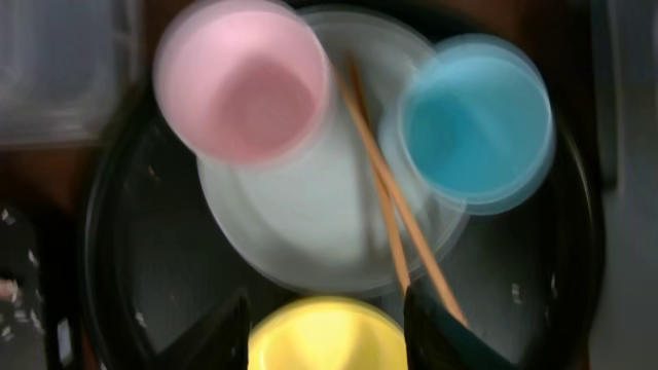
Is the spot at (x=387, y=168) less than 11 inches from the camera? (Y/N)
Y
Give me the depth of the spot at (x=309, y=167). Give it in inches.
9.5 inches
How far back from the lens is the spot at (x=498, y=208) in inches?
10.0 inches
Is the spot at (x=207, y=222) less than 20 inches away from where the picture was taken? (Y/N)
Y
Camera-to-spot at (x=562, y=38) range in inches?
10.2 inches
